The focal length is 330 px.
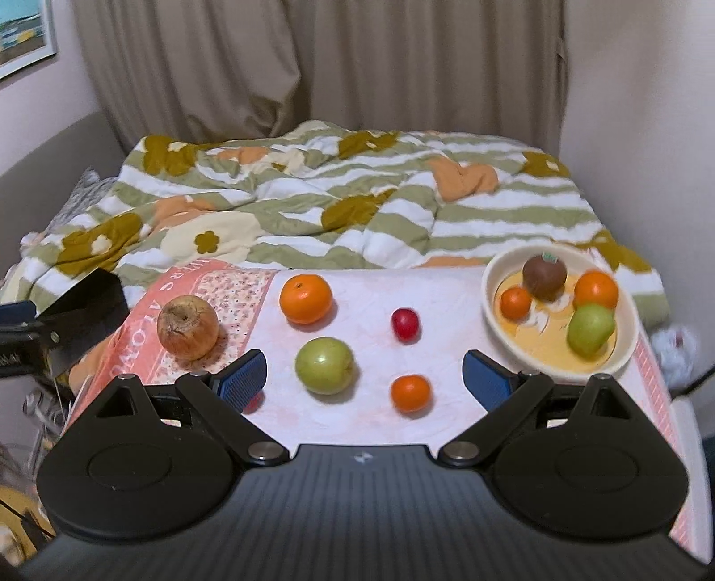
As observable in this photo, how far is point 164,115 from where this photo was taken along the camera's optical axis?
1.234 m

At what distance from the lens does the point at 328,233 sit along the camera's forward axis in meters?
0.812

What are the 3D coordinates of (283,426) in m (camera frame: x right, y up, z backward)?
(-0.073, -0.138, -0.280)

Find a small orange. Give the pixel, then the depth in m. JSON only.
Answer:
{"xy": [410, 392], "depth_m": 0.268}

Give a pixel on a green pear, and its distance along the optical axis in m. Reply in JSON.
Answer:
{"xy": [590, 329], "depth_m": 0.272}

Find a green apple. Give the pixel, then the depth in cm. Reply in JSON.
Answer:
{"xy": [325, 365], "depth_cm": 27.9}

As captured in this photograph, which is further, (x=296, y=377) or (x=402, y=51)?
(x=402, y=51)

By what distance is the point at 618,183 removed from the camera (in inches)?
31.80

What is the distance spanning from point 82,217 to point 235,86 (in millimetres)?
802

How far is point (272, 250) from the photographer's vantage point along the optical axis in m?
0.759

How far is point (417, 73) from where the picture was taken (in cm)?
117.3

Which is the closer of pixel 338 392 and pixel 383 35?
pixel 338 392

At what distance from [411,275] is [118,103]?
5.519 feet

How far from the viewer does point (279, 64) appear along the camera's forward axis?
1.073m

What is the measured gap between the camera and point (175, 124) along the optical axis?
4.161 feet

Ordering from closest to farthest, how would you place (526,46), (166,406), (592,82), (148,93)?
(166,406), (592,82), (526,46), (148,93)

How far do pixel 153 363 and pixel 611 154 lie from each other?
127.3 centimetres

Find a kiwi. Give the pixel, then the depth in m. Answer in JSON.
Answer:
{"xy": [544, 276], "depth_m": 0.340}

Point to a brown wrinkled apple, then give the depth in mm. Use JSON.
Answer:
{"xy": [188, 327], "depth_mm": 307}

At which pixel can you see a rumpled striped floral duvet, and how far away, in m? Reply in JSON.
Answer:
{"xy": [358, 210], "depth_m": 0.805}

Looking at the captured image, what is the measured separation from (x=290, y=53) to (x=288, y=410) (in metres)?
1.249

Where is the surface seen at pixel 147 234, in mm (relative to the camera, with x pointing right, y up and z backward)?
(-652, 130, -857)

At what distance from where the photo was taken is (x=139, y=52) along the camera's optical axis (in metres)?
0.994
